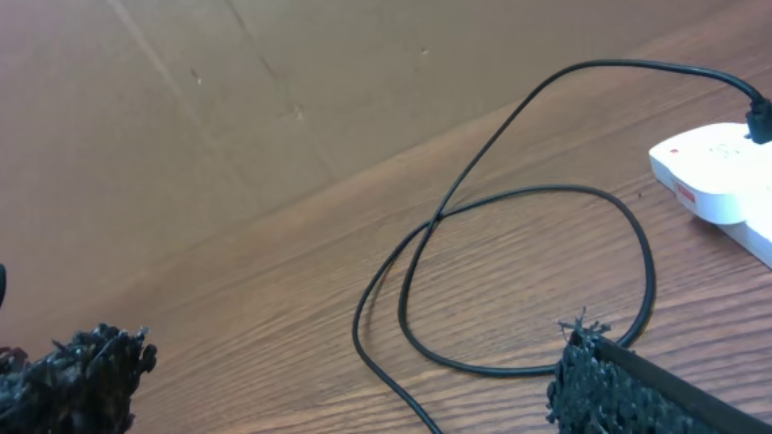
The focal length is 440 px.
**Question:** Sideways, where's the power strip compared to the fingertips? Roughly is fine.
**Answer:** 213 mm to the right

**Question:** Which way to the plug from the tool tip, left or right?
**Answer:** Right

**Question:** How far in front of the end effector tip, along its axis, is the power strip? Roughly is fine.
**Answer:** 161 mm

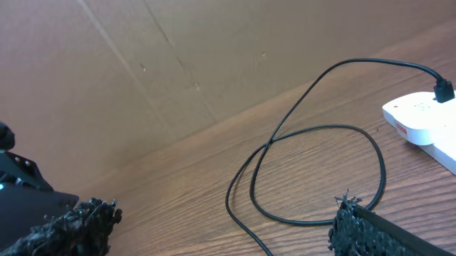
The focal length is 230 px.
**Question:** Sideways, where's the power strip at (422, 118) compared to the fingertips? Roughly is fine.
**Answer:** 213 mm to the right

**Question:** Which way to the plug from the tool tip, left or right?
**Answer:** Right

**Question:** How far in front of the end effector tip, along its axis, is the plug? Roughly is fine.
**Answer:** 160 mm

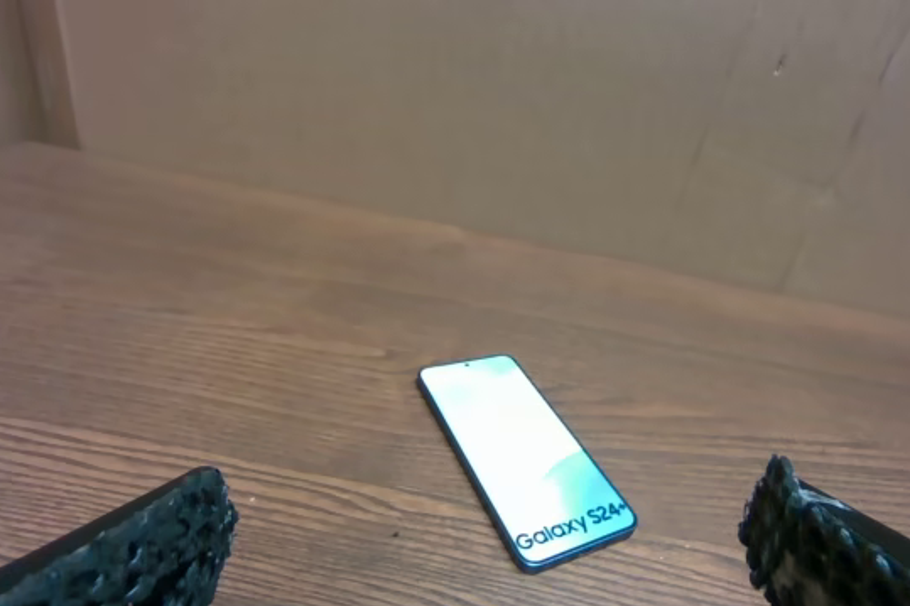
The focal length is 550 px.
**Question:** Sideways, where's the phone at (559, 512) compared to the fingertips? Roughly is fine.
**Answer:** 32 mm to the right

**Question:** How far in front of the end effector tip, along its axis, is the phone? Roughly is fine.
**Answer:** 143 mm

